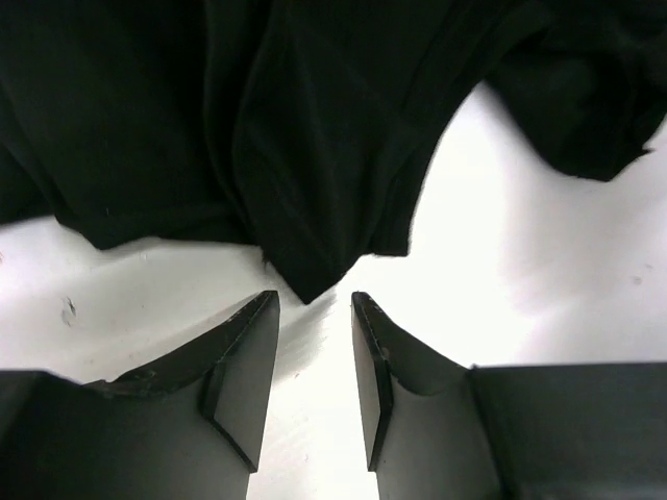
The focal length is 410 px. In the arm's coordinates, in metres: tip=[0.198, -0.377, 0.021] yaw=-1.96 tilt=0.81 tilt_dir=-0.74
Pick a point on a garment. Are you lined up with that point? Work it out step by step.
Garment: at (310, 273)
Where the gripper would land if lowered straight down: (311, 299)
Error right in the image ~ -0.001 m
Error up in the image ~ 0.010 m
Image right, in the arm's axes = (cos(yaw), sin(yaw)) = (cos(-1.96), sin(-1.96)) = (-0.379, -0.925)
Image up, in the arm's axes = (-sin(yaw), cos(yaw)) = (0.925, -0.379)
Move = error right * image right + error up * image up = -0.001 * (-0.379, -0.925) + 0.010 * (0.925, -0.379) = (0.010, -0.003) m
New position = tip + move = (0.198, -0.377) + (0.010, -0.003) = (0.208, -0.380) m
Distance to move = sqrt(0.010**2 + (-0.003)**2) = 0.010 m
Lined up (within 0.02 m)? 0.010 < 0.02, so yes
